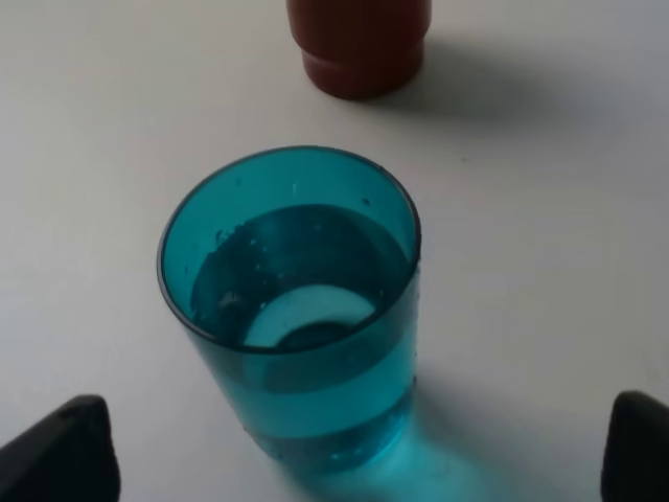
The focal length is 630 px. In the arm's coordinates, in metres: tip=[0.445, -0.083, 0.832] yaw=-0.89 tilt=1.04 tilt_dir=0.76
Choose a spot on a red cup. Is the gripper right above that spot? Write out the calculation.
Red cup: at (361, 46)
Going straight down, the gripper lands: below the image
Gap right in the image ≈ 0.006 m
Gap up in the image ≈ 0.228 m
Image right, in the arm's axes = (cos(yaw), sin(yaw)) = (cos(-0.89), sin(-0.89)) = (0.629, -0.777)
Image up, in the arm's axes = (-sin(yaw), cos(yaw)) = (0.777, 0.629)
Move = gap right × image right + gap up × image up = 0.006 × (0.629, -0.777) + 0.228 × (0.777, 0.629) = (0.181, 0.139) m
Target = tip + move = (0.445, -0.083) + (0.181, 0.139) = (0.626, 0.056) m
Distance to move = √(0.181² + 0.139²) = 0.228 m
Lined up (within 0.02 m)? 0.228 ≥ 0.02, so no
